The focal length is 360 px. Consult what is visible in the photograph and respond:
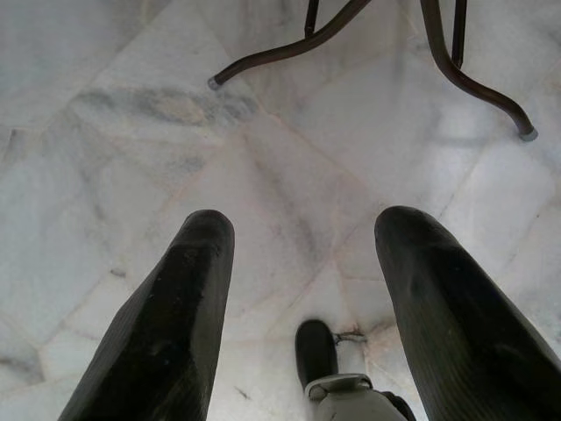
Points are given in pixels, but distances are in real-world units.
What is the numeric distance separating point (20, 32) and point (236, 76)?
556 mm

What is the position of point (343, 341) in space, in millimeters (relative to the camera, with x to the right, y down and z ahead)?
(104, 227, 638)

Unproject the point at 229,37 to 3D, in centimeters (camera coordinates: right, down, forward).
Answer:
(-12.0, -38.1, 76.8)

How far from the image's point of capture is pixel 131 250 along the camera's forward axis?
0.689 metres

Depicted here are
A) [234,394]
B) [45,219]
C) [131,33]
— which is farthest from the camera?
[131,33]

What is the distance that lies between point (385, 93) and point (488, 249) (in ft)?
1.177

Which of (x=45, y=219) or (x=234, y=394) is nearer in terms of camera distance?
(x=234, y=394)

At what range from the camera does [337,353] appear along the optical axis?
0.635m

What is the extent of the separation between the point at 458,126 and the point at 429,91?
9.2cm

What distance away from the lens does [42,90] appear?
0.793m

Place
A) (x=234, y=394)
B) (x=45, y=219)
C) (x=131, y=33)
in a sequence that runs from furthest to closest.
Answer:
(x=131, y=33), (x=45, y=219), (x=234, y=394)

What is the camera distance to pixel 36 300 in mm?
682

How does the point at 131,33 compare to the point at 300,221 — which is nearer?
the point at 300,221

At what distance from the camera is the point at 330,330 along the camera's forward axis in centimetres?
64.2

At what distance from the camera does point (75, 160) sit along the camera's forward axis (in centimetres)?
73.3

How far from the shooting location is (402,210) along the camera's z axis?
107 mm

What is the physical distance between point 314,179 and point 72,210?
48.5cm

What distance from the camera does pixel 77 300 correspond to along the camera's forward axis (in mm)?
678

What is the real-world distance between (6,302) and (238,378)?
1.547 feet

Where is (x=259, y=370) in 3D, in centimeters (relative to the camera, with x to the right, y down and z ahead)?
(-4.6, 27.9, 63.7)

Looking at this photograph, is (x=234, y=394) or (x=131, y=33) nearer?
(x=234, y=394)

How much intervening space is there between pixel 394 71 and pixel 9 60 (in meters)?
0.875

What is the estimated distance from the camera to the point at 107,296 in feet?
2.218
